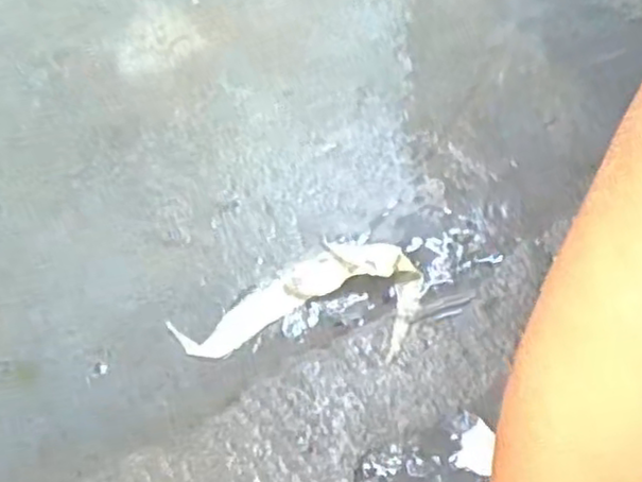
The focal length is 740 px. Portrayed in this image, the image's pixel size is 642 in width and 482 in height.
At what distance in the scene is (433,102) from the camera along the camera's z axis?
882 millimetres

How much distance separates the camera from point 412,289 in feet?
2.480

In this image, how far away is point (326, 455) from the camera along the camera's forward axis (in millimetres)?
660

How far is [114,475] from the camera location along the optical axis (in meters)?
0.669

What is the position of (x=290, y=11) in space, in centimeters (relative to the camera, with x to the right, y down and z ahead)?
(-4.1, -30.6, 98.2)

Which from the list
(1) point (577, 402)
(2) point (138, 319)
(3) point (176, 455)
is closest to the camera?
(1) point (577, 402)

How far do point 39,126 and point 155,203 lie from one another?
194 mm

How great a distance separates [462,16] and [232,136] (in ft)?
1.154

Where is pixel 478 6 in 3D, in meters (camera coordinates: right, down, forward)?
(0.208, -0.309, 0.985)

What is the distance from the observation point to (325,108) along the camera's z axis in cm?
89.4

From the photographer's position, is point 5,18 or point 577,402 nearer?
point 577,402

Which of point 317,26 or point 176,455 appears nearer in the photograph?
point 176,455

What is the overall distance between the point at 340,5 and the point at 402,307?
0.452 metres

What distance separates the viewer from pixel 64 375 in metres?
0.720

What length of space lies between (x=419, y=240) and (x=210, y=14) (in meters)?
0.437

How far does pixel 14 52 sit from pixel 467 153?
1.946 feet

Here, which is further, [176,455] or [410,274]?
[410,274]

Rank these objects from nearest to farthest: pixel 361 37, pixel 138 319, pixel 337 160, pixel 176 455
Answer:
pixel 176 455, pixel 138 319, pixel 337 160, pixel 361 37

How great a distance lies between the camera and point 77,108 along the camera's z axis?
0.904 meters

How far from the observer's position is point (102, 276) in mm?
779

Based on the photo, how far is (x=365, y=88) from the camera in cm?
90.7

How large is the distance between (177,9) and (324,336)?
1.697 feet

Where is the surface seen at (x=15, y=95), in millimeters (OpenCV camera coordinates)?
(-381, -182, 906)
